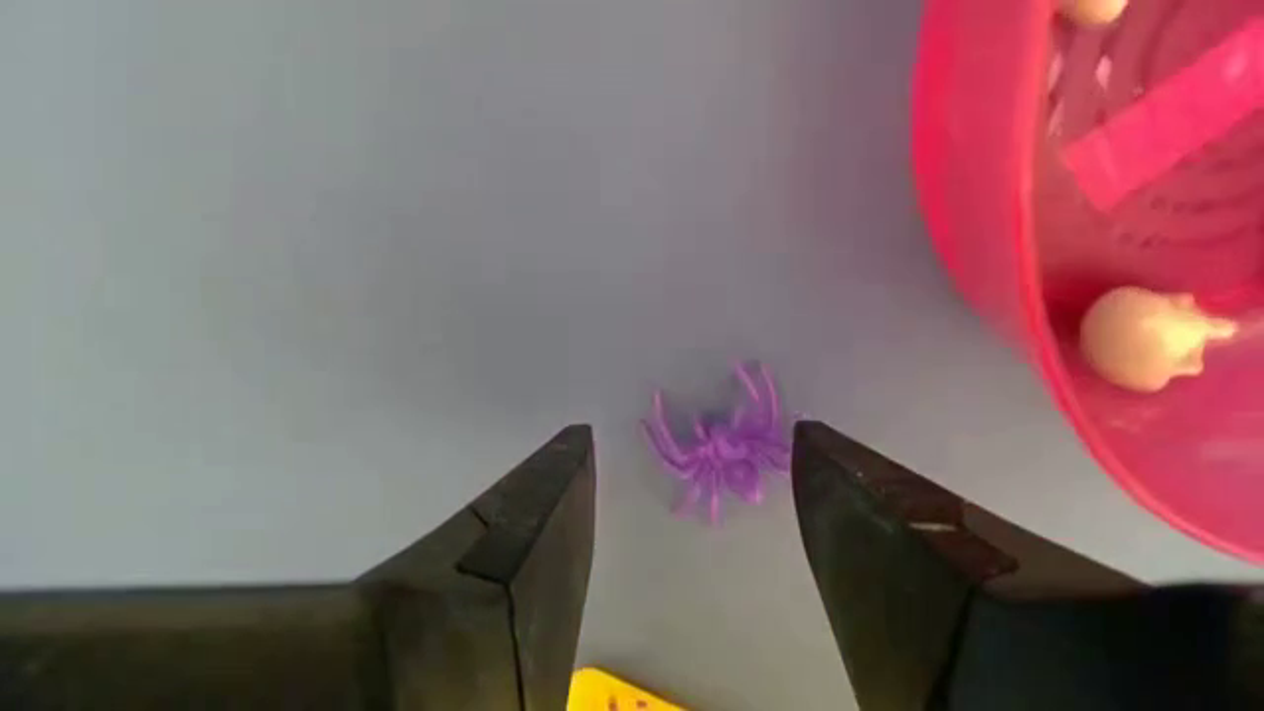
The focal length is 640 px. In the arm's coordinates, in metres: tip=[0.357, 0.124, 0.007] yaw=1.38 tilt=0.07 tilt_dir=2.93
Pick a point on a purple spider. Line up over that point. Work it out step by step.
Purple spider: pixel (721, 445)
Where the gripper would land: (683, 436)
Offset right in the image ≈ 0.006 m
Offset up in the image ≈ -0.002 m
Image right, in the arm's axes = (cos(yaw), sin(yaw)) = (cos(1.38), sin(1.38)) = (0.190, 0.982)
Image up, in the arm's axes = (-sin(yaw), cos(yaw)) = (-0.982, 0.190)
Move = offset right · image right + offset up · image up = 0.006 · (0.190, 0.982) + (-0.002) · (-0.982, 0.190) = (0.003, 0.006) m
Target = tip + move = (0.357, 0.124) + (0.003, 0.006) = (0.360, 0.130) m
Distance to move = √(0.003² + 0.006²) = 0.007 m
Already lined up (within 0.02 m)? 0.007 < 0.02, so yes
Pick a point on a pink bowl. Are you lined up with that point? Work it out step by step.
Pink bowl: pixel (1106, 257)
Where the gripper would land: (683, 436)
Offset right in the image ≈ 0.070 m
Offset up in the image ≈ 0.035 m
Image right, in the arm's axes = (cos(yaw), sin(yaw)) = (cos(1.38), sin(1.38)) = (0.190, 0.982)
Image up, in the arm's axes = (-sin(yaw), cos(yaw)) = (-0.982, 0.190)
Move = offset right · image right + offset up · image up = 0.070 · (0.190, 0.982) + 0.035 · (-0.982, 0.190) = (-0.021, 0.075) m
Target = tip + move = (0.357, 0.124) + (-0.021, 0.075) = (0.336, 0.199) m
Distance to move = √((-0.021)² + 0.075²) = 0.078 m
Lined up (within 0.02 m)? 0.078 ≥ 0.02, so no
